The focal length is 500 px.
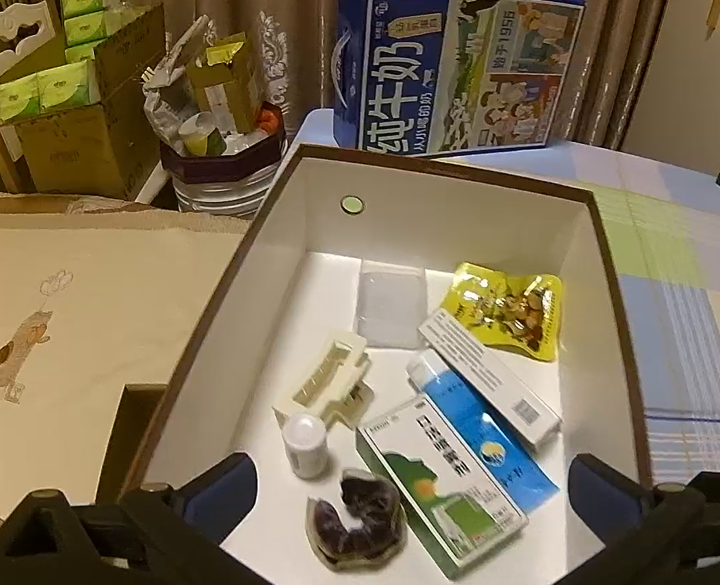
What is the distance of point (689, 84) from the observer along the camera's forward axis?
38.01 inches

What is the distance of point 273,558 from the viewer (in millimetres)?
280

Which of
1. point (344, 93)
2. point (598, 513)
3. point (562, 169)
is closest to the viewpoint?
point (598, 513)

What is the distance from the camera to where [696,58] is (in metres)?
0.922

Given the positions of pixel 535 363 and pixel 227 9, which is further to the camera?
pixel 227 9

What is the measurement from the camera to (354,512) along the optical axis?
0.959 ft

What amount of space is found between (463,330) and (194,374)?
0.191 m

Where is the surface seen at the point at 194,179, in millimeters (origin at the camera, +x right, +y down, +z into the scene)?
(-375, -258, 1078)

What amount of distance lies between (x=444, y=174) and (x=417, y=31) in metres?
0.197

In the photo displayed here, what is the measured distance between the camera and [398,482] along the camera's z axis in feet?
0.943

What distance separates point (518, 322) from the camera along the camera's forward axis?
0.405 metres

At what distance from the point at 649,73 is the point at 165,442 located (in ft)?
5.088

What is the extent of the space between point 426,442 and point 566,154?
506 millimetres

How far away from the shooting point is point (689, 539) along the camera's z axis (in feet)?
0.219

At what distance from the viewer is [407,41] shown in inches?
18.82

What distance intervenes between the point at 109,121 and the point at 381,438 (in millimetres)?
961

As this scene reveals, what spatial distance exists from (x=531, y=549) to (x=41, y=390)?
73.7 centimetres

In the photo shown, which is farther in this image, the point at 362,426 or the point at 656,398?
the point at 656,398

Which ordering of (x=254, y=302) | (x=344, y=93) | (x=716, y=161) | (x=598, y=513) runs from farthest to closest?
(x=716, y=161), (x=344, y=93), (x=254, y=302), (x=598, y=513)

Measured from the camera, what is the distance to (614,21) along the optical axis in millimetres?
1144

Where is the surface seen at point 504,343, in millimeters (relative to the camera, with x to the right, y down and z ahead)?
(116, 41, 394)

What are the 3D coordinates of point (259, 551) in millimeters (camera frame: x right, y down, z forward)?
(-67, 161, 283)

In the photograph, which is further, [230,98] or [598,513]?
[230,98]
